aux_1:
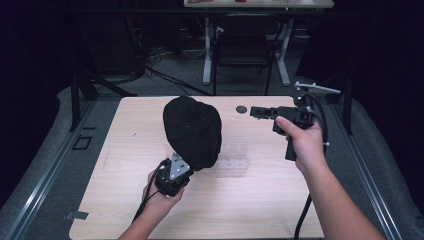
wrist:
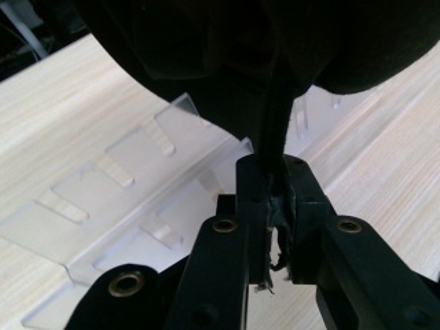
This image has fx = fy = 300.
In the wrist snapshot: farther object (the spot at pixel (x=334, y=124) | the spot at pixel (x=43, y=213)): spot at pixel (x=334, y=124)
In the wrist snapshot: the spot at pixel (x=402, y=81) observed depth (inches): 10.5
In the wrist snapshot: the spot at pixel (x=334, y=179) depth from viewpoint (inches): 8.9
